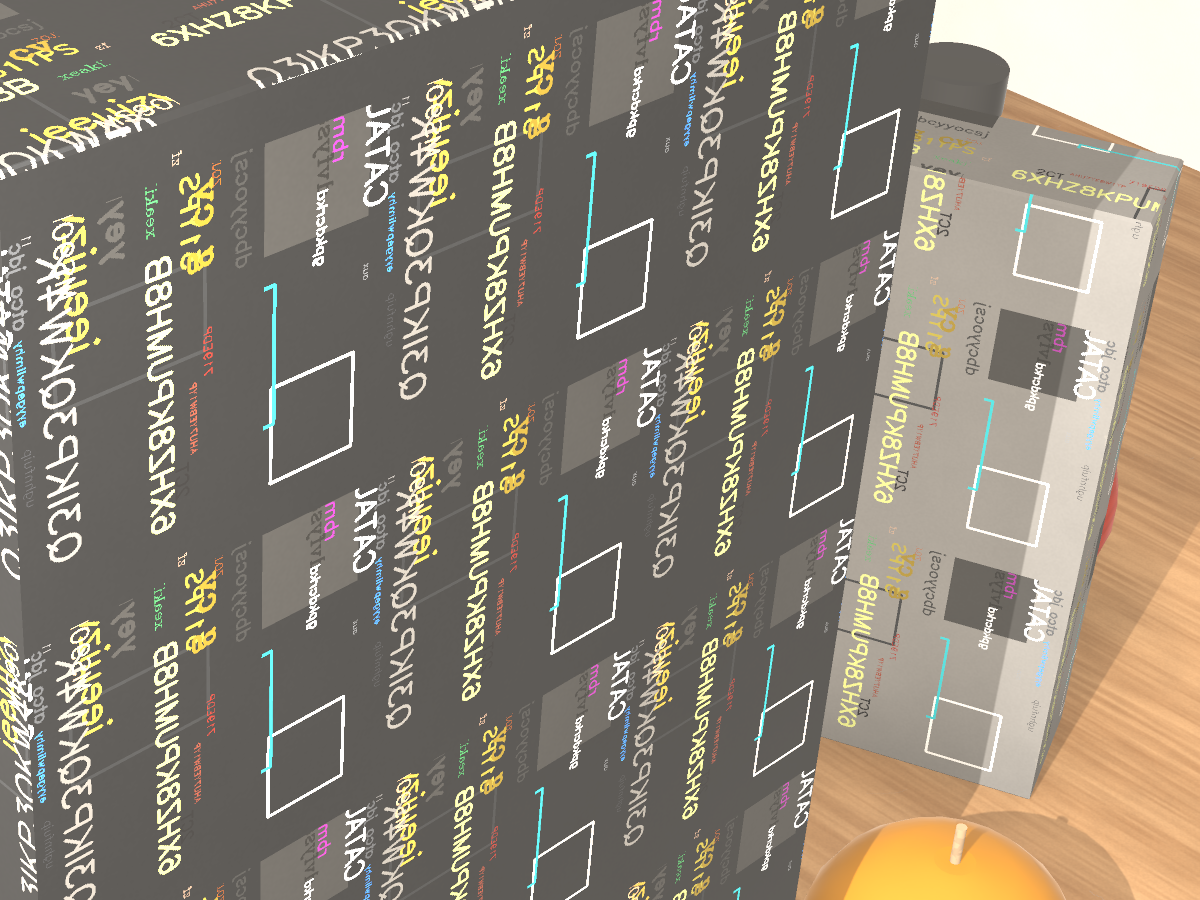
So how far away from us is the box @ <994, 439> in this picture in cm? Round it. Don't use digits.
Sixty-seven centimetres.
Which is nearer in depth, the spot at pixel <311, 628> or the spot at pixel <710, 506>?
The spot at pixel <311, 628>.
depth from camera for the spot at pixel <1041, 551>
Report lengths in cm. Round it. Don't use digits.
Sixty-eight centimetres.
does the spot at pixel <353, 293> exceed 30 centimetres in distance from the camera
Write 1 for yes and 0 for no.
1
